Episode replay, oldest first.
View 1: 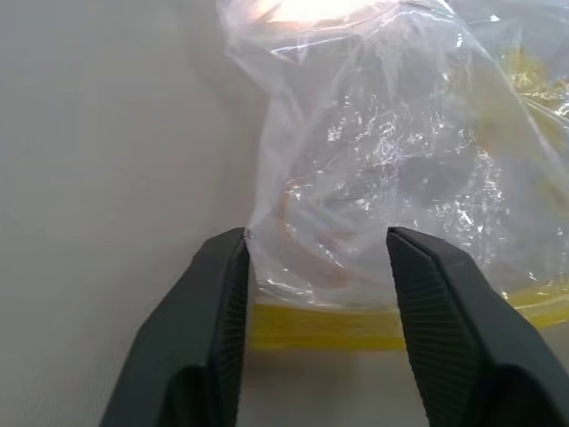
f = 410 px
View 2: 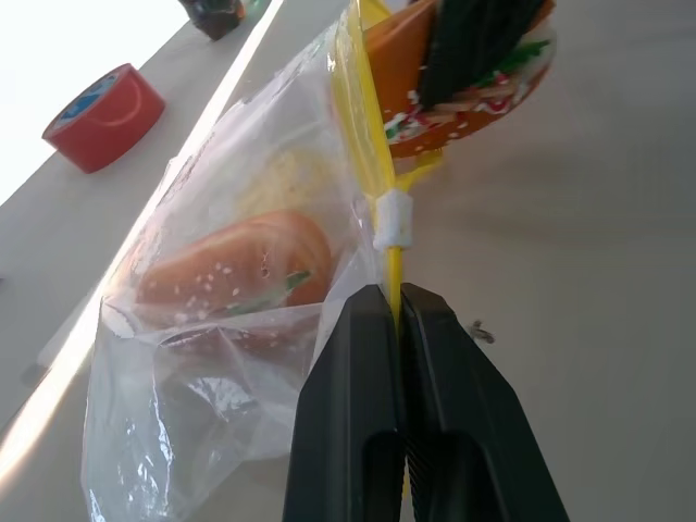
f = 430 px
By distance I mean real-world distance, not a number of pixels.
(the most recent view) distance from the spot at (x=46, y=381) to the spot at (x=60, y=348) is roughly 22 mm
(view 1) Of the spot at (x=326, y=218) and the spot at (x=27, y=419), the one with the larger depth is the spot at (x=326, y=218).
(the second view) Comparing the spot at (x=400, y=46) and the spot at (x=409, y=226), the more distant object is the spot at (x=400, y=46).
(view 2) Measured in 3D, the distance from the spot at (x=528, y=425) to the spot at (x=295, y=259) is 96 mm.
